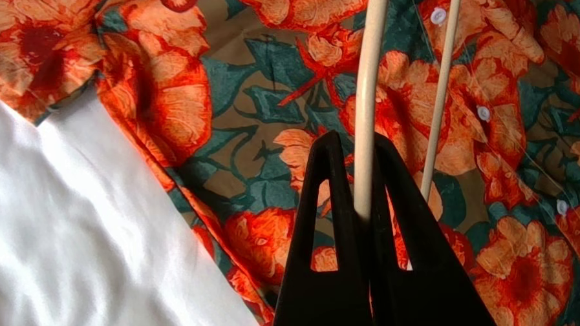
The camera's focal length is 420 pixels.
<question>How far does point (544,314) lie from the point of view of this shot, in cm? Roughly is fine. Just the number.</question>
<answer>35</answer>
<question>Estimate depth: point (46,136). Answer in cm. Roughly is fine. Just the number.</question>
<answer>31</answer>
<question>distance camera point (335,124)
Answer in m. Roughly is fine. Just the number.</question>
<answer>0.34</answer>
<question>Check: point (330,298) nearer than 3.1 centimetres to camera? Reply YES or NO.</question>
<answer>NO</answer>
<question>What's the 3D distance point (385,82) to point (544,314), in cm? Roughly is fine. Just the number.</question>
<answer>24</answer>
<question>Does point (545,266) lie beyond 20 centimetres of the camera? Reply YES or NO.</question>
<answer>YES</answer>
